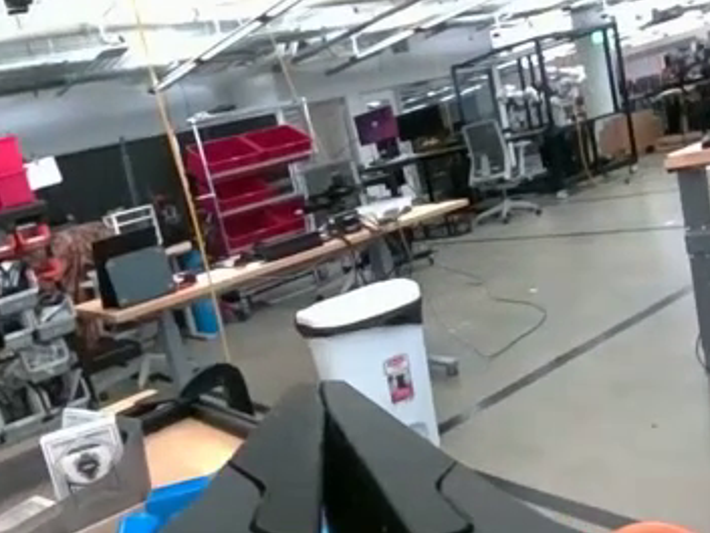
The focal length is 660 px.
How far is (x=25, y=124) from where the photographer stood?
4.66 metres

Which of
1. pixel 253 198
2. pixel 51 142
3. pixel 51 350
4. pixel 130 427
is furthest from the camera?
pixel 253 198

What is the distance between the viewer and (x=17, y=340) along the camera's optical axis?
2.08 metres

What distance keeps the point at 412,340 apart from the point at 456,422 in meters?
0.49

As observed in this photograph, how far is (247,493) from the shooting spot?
0.212 feet

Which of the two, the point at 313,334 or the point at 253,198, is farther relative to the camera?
the point at 253,198

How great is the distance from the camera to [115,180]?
4904 millimetres

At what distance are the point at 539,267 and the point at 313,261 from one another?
2315 millimetres

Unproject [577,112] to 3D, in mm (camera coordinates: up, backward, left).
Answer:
(1272, -5821, -1808)

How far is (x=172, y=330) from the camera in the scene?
2721 millimetres

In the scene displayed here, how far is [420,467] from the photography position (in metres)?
0.07

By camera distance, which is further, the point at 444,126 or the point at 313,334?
the point at 444,126

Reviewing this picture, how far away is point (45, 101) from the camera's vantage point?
4.75m

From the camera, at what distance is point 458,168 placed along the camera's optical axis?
588.6cm

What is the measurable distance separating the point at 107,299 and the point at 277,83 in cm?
355.7

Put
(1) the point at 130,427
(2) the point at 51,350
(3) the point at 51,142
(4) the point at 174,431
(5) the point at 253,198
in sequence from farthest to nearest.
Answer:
(5) the point at 253,198
(3) the point at 51,142
(2) the point at 51,350
(4) the point at 174,431
(1) the point at 130,427

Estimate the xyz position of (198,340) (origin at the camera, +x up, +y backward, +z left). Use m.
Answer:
(-0.492, -4.255, 1.049)

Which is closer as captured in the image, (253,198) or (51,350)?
(51,350)

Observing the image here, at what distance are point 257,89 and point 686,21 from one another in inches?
134.61

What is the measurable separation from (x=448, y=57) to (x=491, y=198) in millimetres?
1286

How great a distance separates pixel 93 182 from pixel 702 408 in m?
4.15

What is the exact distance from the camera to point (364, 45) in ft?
18.31

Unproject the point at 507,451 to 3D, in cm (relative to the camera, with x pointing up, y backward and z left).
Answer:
(-63.7, -232.7, -51.2)
